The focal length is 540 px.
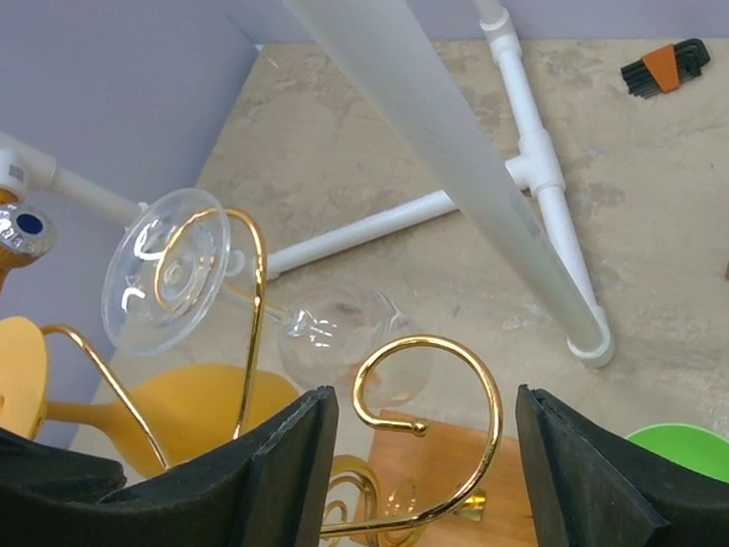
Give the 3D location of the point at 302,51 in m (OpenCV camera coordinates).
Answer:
(-0.088, -0.325, 0.808)

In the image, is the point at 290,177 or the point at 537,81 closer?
the point at 537,81

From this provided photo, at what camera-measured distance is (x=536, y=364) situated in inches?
18.49

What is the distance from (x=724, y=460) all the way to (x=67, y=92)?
2.533 feet

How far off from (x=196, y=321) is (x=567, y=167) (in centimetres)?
43.2

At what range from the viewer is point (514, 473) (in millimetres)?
430

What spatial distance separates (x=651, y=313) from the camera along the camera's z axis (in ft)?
1.416

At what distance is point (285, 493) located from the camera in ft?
0.312

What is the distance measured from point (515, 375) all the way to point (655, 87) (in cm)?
31.6

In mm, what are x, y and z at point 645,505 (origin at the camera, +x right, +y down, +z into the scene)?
(32, 27, 57)

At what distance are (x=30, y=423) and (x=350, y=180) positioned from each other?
48.5 cm

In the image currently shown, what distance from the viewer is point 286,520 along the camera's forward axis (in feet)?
0.313

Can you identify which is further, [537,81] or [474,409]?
[537,81]

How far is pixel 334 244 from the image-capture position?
24.14 inches

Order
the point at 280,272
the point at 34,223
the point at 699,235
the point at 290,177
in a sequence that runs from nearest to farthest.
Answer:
the point at 34,223
the point at 699,235
the point at 280,272
the point at 290,177

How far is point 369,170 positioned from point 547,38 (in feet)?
0.831

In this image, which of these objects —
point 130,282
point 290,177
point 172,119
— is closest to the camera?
point 130,282

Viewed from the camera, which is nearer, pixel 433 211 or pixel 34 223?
pixel 34 223

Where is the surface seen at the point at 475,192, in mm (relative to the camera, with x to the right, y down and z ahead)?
(43, -31, 202)

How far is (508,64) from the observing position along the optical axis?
569 millimetres

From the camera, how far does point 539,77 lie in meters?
0.576

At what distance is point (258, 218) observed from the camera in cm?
72.8

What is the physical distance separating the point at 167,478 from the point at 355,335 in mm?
216
